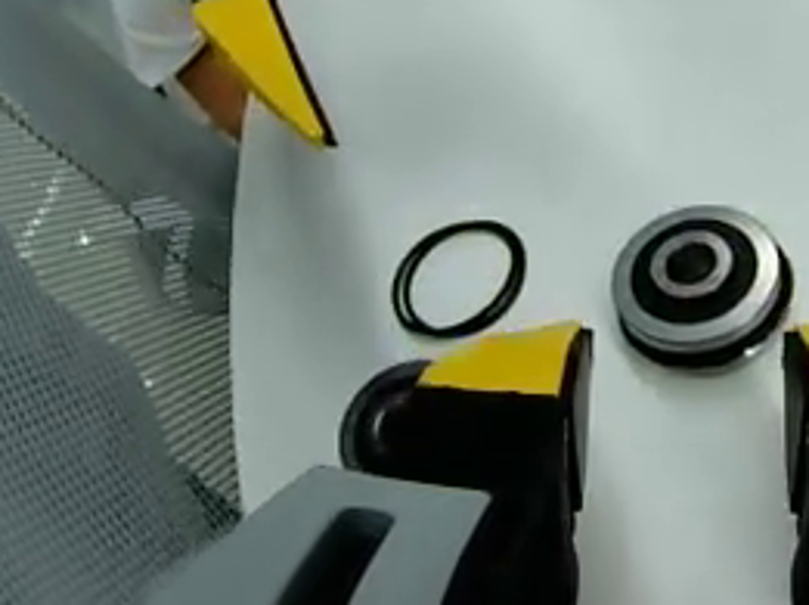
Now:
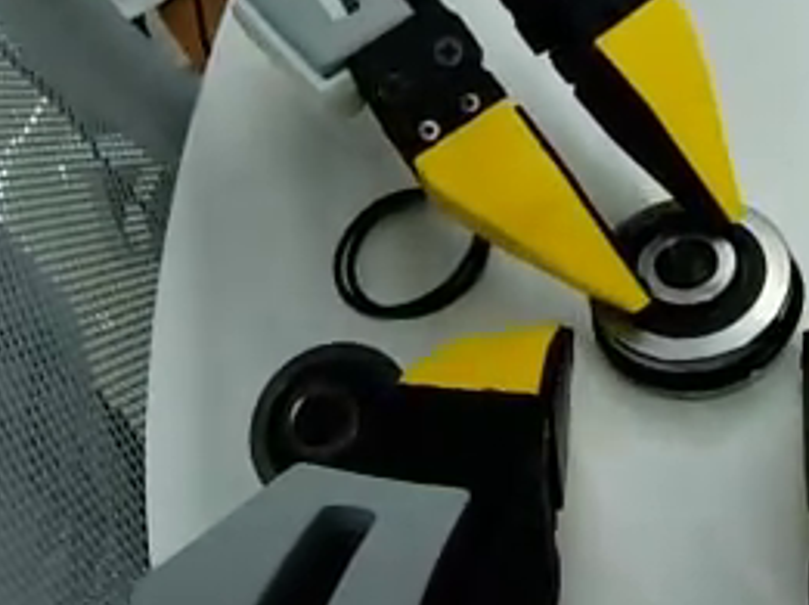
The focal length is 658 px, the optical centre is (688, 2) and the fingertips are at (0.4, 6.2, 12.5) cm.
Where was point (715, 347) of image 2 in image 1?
[724, 328]
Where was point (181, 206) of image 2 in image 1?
[238, 258]
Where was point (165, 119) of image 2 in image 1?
[208, 178]
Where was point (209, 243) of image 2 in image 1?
[271, 290]
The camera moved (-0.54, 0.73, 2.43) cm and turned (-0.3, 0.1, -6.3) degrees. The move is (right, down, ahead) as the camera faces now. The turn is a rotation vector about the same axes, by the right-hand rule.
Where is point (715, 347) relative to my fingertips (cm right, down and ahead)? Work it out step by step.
Match in image 1: (724, 328)
Lens distortion: too large to triangulate
Depth by eye ~ 10.8 cm
Right of the camera ~ 0.5 cm
Down from the camera ~ 6.3 cm
From the fingertips = (right, down, depth) - fingertips = (0.5, 6.3, 10.8) - (0.4, 6.2, 12.5) = (0.1, 0.1, -1.7) cm
Would closing now pinch that exact spot? yes
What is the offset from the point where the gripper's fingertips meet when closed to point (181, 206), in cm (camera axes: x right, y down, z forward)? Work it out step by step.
Match in image 1: (238, 258)
Lens distortion: too large to triangulate
Depth by eye ~ 16.8 cm
Right of the camera ~ -17.4 cm
Down from the camera ~ 7.0 cm
From the fingertips = (right, down, depth) - fingertips = (-17.4, 7.0, 16.8) - (0.4, 6.2, 12.5) = (-17.8, 0.8, 4.3) cm
Would closing now pinch that exact spot? no
